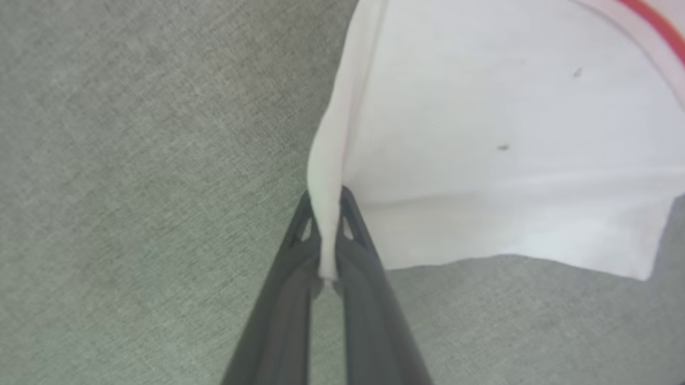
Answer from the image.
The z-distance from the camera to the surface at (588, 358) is 147 millimeters.
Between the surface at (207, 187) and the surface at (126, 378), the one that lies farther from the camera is the surface at (126, 378).
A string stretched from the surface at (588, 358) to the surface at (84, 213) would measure 216 millimeters.
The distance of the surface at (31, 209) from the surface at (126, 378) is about 79 millimeters.
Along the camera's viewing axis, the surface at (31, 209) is 123 millimeters out.
